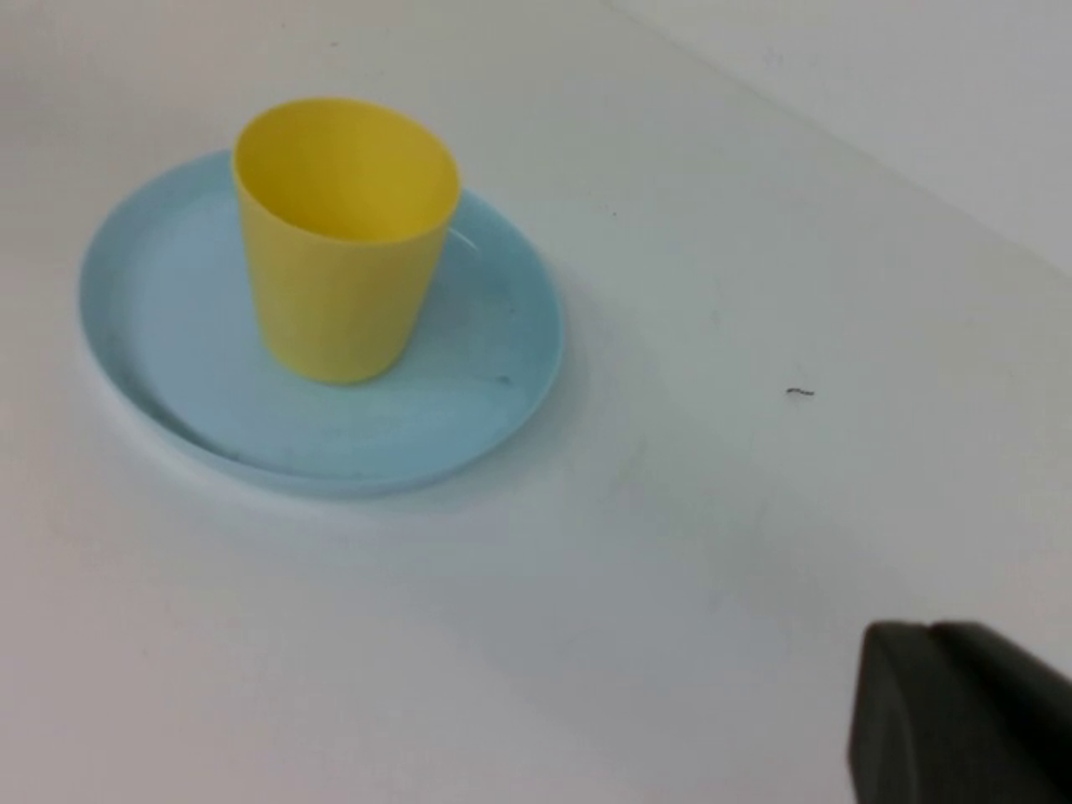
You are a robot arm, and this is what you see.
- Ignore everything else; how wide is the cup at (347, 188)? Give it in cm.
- 7 centimetres.
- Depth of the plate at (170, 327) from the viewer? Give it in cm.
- 41 centimetres.
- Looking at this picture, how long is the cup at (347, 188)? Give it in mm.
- 107 millimetres.
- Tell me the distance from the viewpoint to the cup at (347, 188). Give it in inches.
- 16 inches.
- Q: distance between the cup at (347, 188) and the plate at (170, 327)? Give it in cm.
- 9 centimetres.
